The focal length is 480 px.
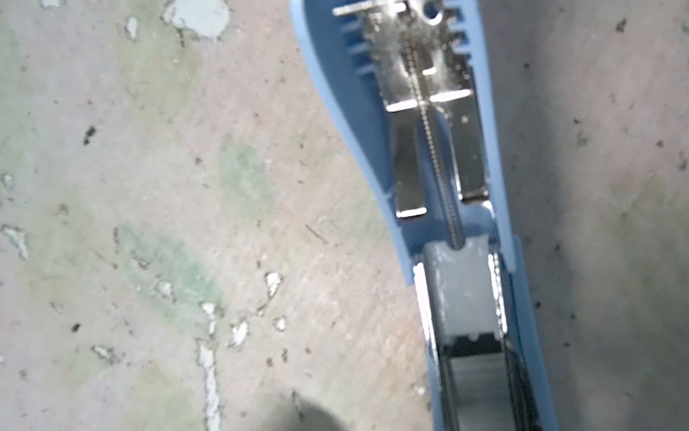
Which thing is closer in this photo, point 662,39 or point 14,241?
point 662,39

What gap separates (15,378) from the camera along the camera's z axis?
16.8 cm

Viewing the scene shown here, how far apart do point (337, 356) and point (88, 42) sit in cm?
9.7

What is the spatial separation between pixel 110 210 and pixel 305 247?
55mm

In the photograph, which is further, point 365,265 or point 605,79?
point 365,265

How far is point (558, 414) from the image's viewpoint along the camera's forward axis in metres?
0.104

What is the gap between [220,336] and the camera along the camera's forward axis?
138 mm

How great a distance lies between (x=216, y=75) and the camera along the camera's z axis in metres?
0.128

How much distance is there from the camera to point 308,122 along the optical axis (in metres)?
0.120

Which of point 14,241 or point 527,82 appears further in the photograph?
point 14,241

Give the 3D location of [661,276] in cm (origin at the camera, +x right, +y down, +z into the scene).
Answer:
(6.7, 1.3, 9.1)

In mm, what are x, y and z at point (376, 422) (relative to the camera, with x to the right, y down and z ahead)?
(9, 48, 123)

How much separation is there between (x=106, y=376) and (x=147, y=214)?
1.77 inches

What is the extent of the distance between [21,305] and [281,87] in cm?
9.7

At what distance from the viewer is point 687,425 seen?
9.2 centimetres

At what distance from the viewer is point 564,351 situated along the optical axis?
102 millimetres

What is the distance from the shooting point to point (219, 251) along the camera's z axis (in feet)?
0.441
